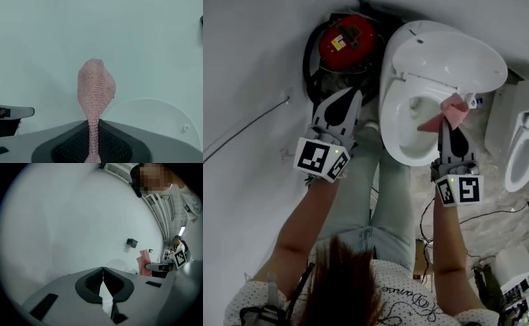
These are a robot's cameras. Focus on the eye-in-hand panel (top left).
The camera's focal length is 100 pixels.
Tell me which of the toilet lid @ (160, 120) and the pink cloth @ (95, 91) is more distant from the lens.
toilet lid

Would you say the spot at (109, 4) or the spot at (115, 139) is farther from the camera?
spot at (109, 4)

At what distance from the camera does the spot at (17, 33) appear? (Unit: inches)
19.2

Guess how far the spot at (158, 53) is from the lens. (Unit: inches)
18.6

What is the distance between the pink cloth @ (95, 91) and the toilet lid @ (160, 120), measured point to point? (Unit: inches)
9.9

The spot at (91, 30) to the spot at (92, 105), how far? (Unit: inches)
26.3

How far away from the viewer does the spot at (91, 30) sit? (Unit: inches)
25.3

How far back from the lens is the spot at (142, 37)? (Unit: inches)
19.5

